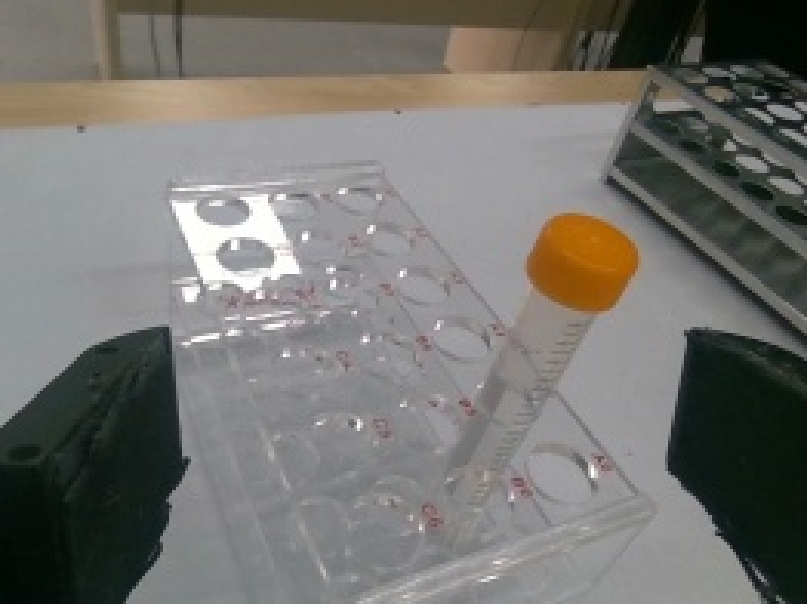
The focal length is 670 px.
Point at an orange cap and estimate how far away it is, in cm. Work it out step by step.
Pixel: (580, 263)
Edges: (539, 241), (627, 285)
Apparent size = sqrt((627 - 539)^2 + (285 - 241)^2) = 98 px
True size ≈ 2.0 cm
Distance from the camera = focal length * true size / apparent size = 670 * 2.0 / 98 = 13.7 cm
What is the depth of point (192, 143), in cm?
37.4
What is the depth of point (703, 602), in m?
0.221
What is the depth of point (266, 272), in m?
0.197
